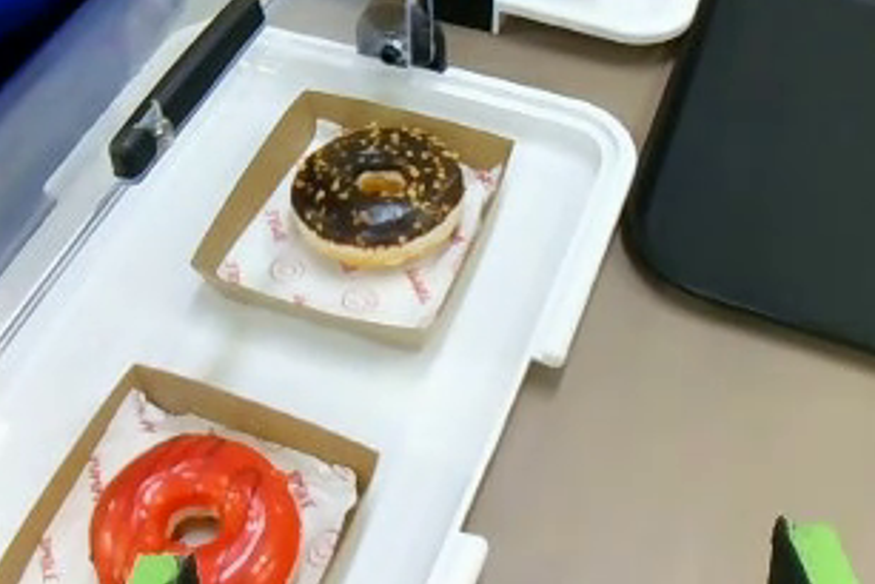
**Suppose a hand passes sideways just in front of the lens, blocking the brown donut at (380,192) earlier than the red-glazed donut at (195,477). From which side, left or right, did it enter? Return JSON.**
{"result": "right"}

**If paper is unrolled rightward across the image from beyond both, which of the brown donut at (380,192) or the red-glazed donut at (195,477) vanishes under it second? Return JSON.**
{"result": "the brown donut"}

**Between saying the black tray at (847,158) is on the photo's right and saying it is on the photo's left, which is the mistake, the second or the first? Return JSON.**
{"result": "the second"}

